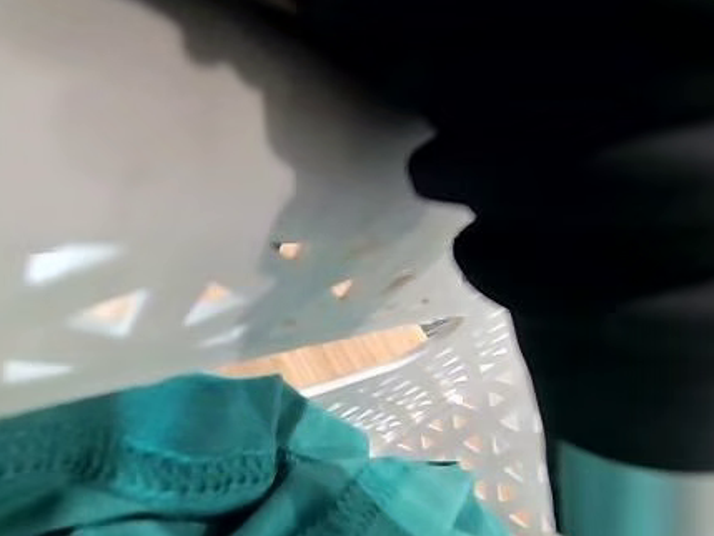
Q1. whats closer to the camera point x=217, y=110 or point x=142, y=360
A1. point x=217, y=110

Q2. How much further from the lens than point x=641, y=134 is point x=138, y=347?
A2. about 0.034 metres

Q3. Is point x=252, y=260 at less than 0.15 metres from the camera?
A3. yes

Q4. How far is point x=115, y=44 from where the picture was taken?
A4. about 0.054 metres

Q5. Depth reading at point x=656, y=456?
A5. about 0.066 metres

